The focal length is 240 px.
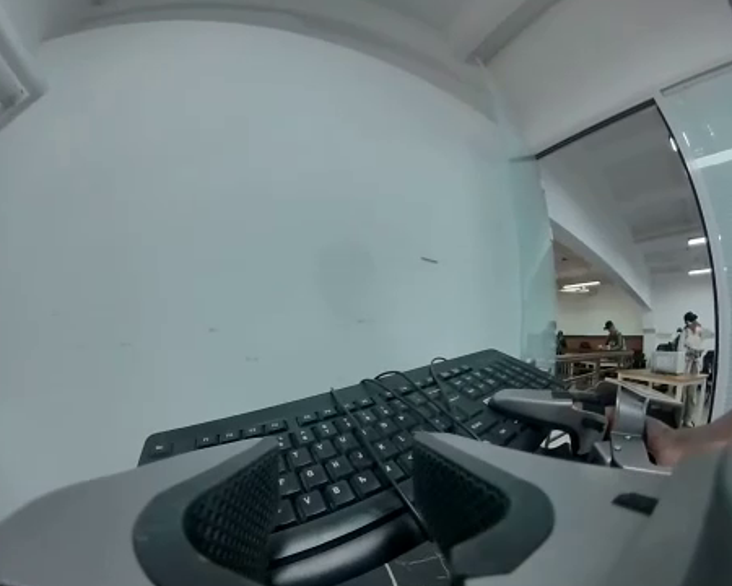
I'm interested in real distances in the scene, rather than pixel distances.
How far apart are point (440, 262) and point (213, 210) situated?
2.880 ft

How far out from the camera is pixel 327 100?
36.13 inches

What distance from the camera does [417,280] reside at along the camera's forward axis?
3.192 ft

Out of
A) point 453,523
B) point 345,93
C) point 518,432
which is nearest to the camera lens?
point 453,523

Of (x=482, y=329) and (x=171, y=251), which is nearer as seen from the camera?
(x=171, y=251)

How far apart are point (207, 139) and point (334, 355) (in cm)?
88.6

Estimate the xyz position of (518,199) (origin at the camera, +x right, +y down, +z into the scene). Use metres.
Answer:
(0.931, -0.586, 1.365)

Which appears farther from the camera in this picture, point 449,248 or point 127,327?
point 449,248

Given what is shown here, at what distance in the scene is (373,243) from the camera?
91.3 cm

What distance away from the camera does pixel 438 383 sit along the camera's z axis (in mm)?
249

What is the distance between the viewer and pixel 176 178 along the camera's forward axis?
0.65 meters

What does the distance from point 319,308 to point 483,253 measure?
86.2cm

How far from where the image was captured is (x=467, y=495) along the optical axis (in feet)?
0.18

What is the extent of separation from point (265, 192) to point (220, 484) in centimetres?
87.5

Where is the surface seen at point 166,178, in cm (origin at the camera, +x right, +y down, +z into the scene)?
(-64.1, -39.6, 63.2)

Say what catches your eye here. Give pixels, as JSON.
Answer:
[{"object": "thin black cord", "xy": [383, 474]}]

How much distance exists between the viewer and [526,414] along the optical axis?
184 millimetres

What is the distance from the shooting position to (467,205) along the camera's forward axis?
116.5 cm
